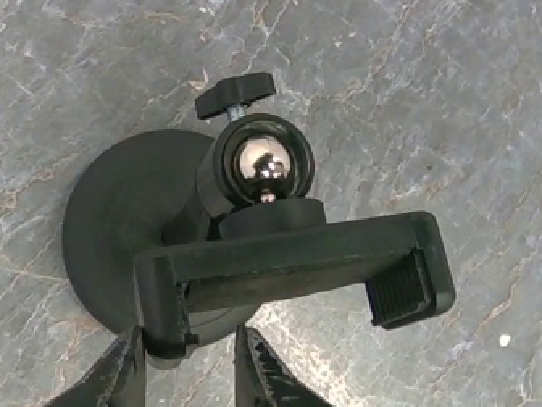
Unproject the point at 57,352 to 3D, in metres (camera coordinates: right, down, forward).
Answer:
(-0.107, 0.074, 0.302)

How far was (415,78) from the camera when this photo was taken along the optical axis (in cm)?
38.3

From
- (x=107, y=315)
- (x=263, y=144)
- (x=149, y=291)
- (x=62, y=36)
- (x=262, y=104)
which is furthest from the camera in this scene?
(x=262, y=104)

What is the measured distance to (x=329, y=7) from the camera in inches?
14.74

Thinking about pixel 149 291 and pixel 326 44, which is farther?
pixel 326 44

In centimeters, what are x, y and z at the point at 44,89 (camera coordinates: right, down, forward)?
(-11.7, -5.9, 32.1)

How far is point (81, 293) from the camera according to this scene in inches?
12.03

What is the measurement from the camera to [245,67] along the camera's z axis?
0.354 m

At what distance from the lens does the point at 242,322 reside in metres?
0.325

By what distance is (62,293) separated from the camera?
0.307 metres

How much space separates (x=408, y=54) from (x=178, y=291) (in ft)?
0.954

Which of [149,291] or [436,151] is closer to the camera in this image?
[149,291]

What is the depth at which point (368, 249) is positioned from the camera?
0.144m

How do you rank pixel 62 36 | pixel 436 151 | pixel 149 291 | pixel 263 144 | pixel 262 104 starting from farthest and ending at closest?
pixel 436 151, pixel 262 104, pixel 62 36, pixel 263 144, pixel 149 291

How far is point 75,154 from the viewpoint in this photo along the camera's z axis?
0.320 m

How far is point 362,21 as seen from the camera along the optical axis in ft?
1.243

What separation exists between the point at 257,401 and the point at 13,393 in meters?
0.238

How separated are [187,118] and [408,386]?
19.0 cm

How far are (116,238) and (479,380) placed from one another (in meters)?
0.219

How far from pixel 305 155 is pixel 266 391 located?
0.077 meters

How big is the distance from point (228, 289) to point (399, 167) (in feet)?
0.821

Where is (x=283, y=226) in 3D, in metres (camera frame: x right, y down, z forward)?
(0.003, 0.006, 0.148)

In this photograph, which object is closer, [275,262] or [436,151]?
[275,262]
